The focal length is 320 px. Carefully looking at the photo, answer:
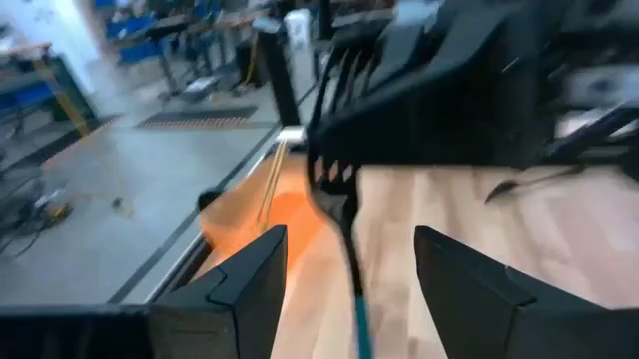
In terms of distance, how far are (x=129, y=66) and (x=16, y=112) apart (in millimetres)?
2384

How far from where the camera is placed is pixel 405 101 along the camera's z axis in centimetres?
10.9

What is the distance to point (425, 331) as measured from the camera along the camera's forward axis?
0.31 metres

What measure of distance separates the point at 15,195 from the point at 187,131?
146.4cm

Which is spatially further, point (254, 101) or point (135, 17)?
point (135, 17)

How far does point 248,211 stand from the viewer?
1.571 ft

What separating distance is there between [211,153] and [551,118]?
2.92 metres

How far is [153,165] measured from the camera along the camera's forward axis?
110.30 inches

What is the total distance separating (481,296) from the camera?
0.07 meters

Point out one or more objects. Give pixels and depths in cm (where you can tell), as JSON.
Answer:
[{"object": "tines", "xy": [334, 172], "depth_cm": 11.5}, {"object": "bright blue handle", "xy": [362, 332]}]

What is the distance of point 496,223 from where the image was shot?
1.380 ft

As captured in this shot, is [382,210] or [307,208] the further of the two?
[382,210]

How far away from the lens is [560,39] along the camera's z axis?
111 millimetres

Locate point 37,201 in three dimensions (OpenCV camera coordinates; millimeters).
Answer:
(-2153, 148, 2415)

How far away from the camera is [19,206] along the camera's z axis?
2.40 metres

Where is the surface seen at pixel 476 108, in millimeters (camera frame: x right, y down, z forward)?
(58, -28, 122)

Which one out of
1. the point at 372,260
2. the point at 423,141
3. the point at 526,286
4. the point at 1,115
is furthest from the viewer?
the point at 1,115

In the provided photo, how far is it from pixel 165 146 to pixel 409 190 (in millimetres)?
3111
